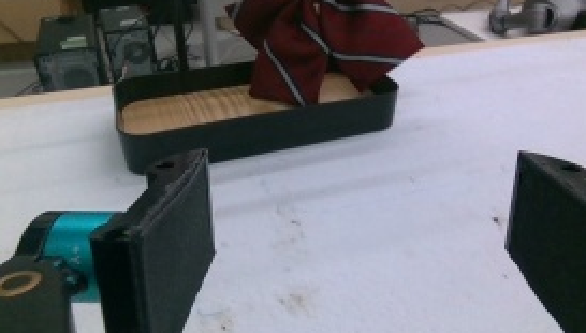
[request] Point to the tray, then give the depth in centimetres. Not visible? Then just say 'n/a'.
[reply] 252,121, 30.4 cm
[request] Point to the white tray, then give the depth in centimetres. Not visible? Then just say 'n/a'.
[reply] n/a
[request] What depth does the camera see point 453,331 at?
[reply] 20.2 cm
